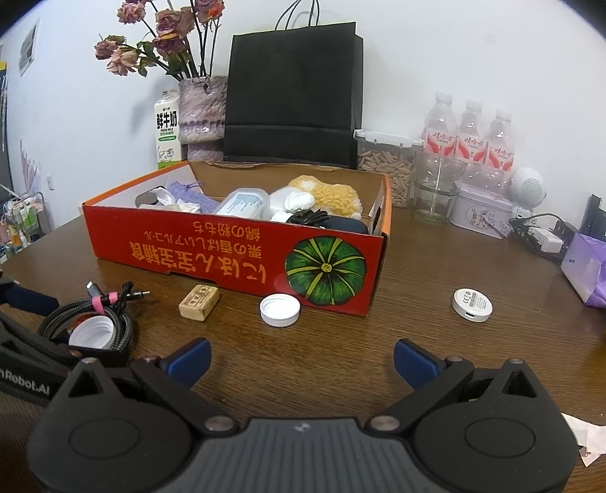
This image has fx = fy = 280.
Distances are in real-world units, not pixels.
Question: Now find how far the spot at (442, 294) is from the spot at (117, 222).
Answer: 33.4 centimetres.

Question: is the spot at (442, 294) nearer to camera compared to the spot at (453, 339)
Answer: No.

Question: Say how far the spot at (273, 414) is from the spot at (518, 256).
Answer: 40.7 centimetres.

